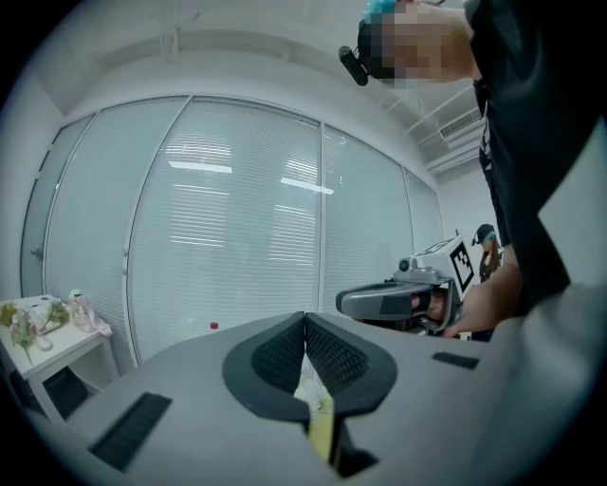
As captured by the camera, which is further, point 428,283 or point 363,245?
point 363,245

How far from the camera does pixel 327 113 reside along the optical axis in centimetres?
108.4

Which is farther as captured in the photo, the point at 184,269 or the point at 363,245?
the point at 363,245

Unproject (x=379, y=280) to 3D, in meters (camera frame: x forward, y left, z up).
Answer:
(1.027, -0.599, -0.296)

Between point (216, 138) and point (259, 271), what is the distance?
35.01 inches

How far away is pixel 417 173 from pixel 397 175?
24.42 inches

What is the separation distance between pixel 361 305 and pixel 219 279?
72.4cm

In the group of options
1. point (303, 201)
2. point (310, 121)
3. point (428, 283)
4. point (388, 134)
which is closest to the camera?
point (428, 283)

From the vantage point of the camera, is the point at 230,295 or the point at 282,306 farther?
the point at 282,306

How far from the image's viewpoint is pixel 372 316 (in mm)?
132

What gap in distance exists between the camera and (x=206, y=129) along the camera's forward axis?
0.691 m

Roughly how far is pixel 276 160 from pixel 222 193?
401 mm

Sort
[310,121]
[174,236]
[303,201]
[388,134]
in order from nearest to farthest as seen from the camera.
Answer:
1. [174,236]
2. [303,201]
3. [310,121]
4. [388,134]

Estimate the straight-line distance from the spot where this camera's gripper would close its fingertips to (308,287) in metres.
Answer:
0.745

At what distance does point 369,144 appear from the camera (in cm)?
120.6

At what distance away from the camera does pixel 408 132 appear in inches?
60.05

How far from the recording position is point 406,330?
0.154m

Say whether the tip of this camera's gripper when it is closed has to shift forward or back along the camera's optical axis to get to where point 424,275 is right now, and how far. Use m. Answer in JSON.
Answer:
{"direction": "forward", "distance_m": 0.040}

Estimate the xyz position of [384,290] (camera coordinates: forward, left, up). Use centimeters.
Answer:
(13.9, -8.8, -5.2)

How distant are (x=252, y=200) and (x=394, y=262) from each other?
3.944 ft

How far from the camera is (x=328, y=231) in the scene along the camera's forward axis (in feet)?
2.971

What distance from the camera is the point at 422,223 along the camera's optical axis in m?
1.419

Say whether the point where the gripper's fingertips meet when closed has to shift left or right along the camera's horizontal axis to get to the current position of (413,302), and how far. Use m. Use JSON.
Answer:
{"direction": "right", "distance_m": 0.114}

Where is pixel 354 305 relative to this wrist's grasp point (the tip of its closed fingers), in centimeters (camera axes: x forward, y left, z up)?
(2.9, -4.5, -1.2)

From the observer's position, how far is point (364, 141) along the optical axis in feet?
3.877

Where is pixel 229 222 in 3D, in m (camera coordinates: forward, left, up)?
(0.707, 0.396, 0.108)

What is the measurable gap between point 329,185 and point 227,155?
701 millimetres
